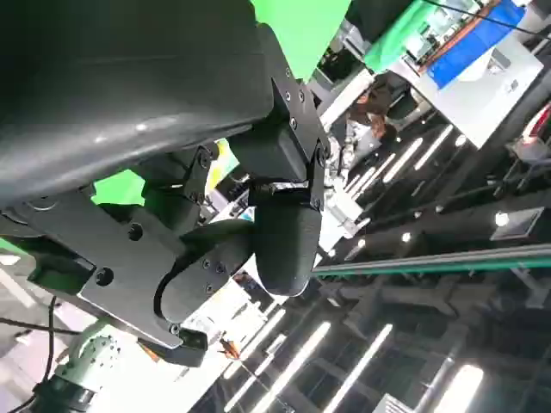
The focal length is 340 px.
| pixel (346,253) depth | 6.22 m |
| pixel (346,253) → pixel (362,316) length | 1.70 m |
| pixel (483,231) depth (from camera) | 4.11 m |
